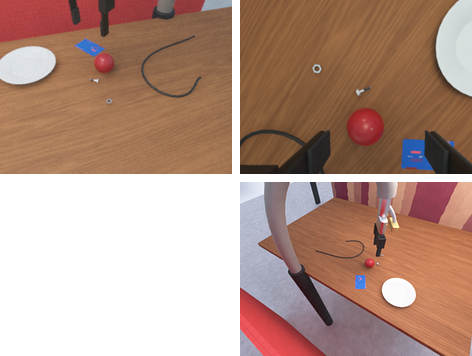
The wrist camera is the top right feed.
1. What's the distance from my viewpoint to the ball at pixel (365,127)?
Its depth is about 9 inches.
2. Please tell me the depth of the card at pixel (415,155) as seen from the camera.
Maybe 10 inches.
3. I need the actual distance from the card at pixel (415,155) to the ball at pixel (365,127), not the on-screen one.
Straight line: 5 inches.
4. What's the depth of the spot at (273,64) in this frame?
Roughly 11 inches.
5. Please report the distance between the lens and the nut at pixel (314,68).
The camera is 11 inches from the nut at pixel (314,68).
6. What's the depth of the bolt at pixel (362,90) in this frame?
10 inches from the camera.
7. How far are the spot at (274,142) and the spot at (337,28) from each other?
approx 9 inches
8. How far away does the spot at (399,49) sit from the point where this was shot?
Its depth is about 10 inches.
